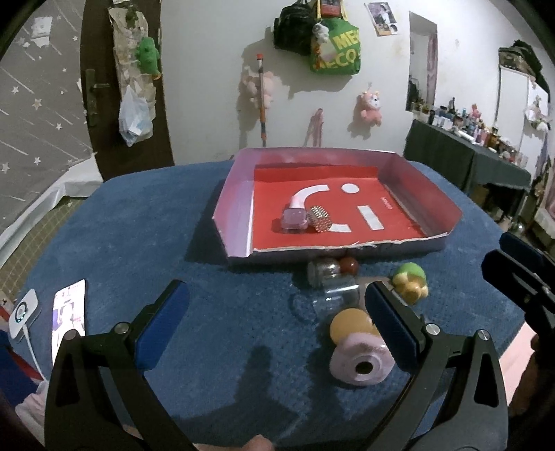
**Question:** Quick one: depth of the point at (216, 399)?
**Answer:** 4.8 inches

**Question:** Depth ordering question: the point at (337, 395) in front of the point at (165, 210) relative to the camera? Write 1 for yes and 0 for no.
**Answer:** 1

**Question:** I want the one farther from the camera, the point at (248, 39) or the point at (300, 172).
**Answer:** the point at (248, 39)

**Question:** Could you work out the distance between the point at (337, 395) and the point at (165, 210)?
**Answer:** 14.2 inches

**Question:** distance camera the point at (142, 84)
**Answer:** 32.2 inches

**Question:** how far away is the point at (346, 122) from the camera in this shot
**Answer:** 52.9 inches

